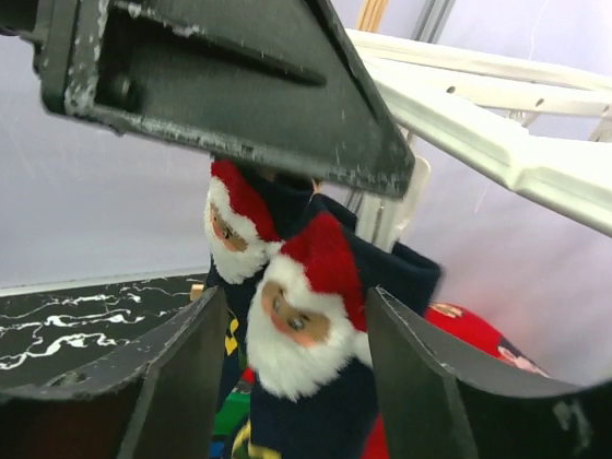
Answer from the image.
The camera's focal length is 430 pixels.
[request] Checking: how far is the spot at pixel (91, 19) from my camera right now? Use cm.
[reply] 8.4 cm
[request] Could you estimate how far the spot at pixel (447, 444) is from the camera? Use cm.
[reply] 6.8 cm
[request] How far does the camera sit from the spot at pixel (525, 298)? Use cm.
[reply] 62.6 cm
